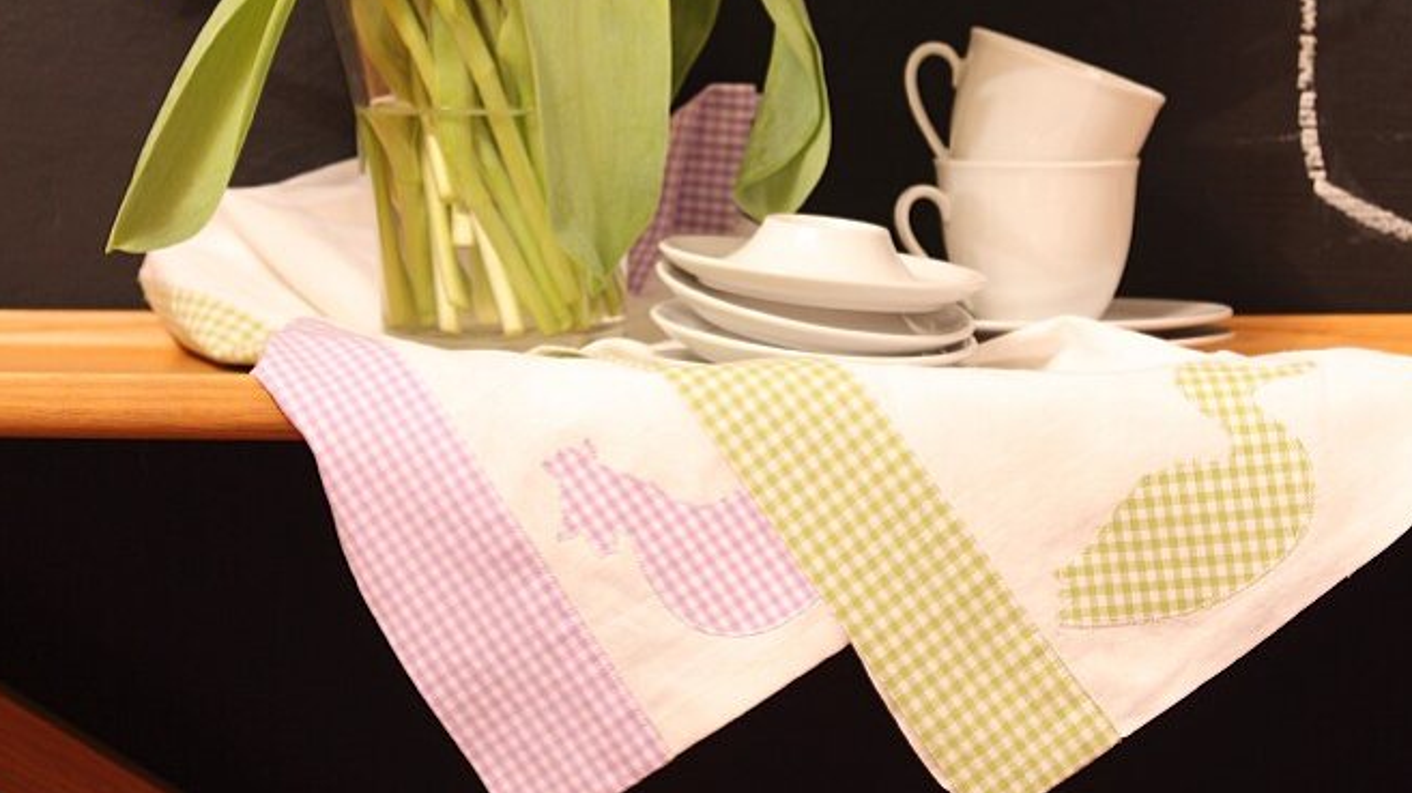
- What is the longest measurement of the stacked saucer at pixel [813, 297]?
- 0.12 m
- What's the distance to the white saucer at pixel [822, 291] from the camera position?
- 1.37 m
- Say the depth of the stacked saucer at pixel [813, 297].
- 1.38 m
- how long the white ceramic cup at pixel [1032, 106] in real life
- 0.11 m
